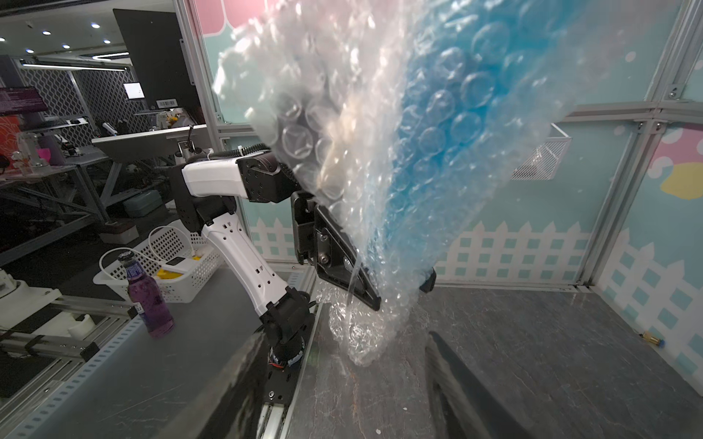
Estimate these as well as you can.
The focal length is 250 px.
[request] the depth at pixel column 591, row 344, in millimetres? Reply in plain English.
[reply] Measured from the camera, pixel column 591, row 344 is 518 mm away.
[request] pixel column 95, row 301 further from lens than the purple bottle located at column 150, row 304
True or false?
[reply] True.
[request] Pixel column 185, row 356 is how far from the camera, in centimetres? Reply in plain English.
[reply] Looking through the camera, pixel column 185, row 356 is about 55.5 cm away.
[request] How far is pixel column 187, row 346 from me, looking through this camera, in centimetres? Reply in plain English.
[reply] The range from the camera to pixel column 187, row 346 is 57.4 cm.
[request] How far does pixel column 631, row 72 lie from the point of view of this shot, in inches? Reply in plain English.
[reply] The range from the camera to pixel column 631, row 72 is 19.8 in.
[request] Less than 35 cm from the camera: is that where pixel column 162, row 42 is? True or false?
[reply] False.
